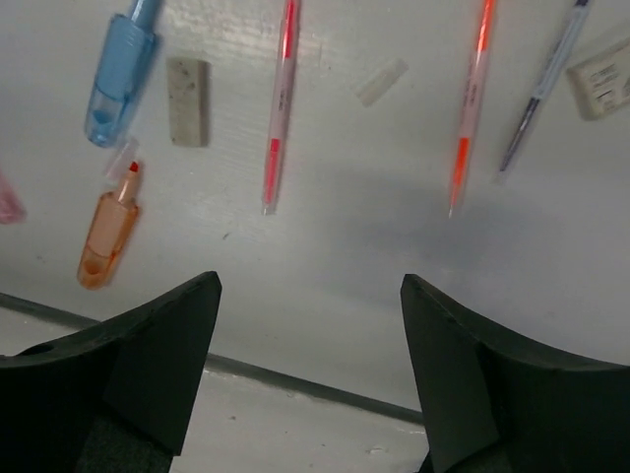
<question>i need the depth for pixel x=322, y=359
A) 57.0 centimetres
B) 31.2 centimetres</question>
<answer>B)</answer>
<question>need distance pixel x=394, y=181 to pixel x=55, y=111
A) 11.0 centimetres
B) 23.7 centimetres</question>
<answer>B)</answer>
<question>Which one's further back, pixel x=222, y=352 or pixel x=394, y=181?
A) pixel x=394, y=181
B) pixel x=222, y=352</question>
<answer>B)</answer>
